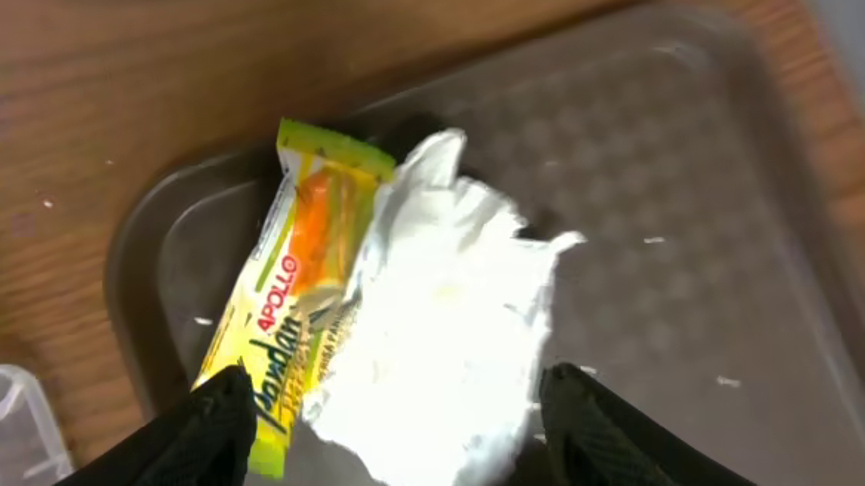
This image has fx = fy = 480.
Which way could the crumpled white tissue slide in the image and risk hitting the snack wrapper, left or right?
Left
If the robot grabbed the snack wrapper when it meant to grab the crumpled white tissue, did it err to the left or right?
Left
